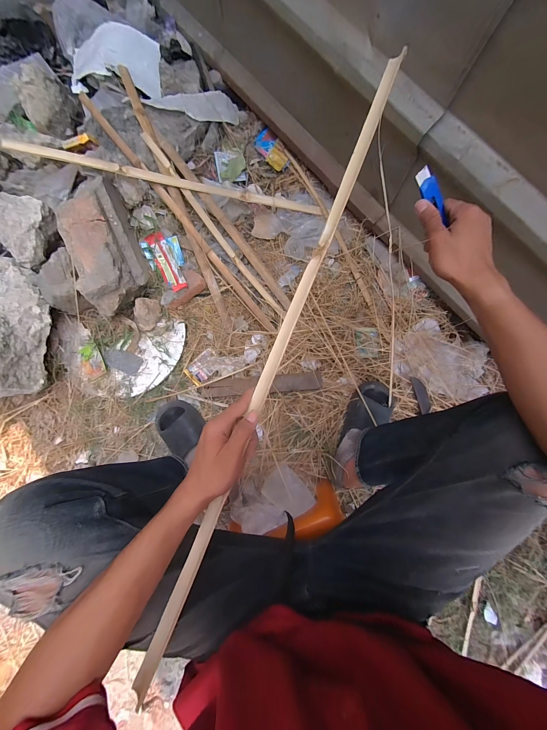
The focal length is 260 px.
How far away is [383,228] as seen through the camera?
0.767 metres

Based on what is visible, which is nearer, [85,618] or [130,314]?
[85,618]

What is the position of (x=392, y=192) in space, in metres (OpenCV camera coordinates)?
(0.318, -0.460, 0.696)

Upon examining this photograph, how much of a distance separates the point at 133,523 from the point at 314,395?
1.763ft

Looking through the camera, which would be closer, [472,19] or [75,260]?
[472,19]

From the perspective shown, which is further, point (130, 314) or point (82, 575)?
point (130, 314)

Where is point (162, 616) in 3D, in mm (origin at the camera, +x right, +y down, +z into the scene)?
(-143, 326, 338)

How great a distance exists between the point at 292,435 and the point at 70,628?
0.572 meters

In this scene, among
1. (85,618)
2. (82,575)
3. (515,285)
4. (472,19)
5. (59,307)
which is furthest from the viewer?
(59,307)

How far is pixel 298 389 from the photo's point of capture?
0.767 m

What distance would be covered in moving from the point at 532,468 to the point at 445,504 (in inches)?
4.49

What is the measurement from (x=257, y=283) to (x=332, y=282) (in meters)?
0.241

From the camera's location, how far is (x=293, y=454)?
0.756 metres

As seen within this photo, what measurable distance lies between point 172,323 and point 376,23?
78.1cm

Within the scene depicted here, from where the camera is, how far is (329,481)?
2.434 ft

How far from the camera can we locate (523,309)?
302 millimetres

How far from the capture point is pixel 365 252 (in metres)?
0.820

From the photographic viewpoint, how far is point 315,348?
0.804 m

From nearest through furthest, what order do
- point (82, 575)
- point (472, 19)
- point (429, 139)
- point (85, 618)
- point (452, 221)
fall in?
point (85, 618) → point (82, 575) → point (452, 221) → point (472, 19) → point (429, 139)

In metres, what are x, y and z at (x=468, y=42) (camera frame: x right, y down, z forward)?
(0.312, -0.515, 0.416)

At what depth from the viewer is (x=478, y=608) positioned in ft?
2.284

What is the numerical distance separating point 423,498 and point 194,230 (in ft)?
2.752

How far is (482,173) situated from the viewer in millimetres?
513
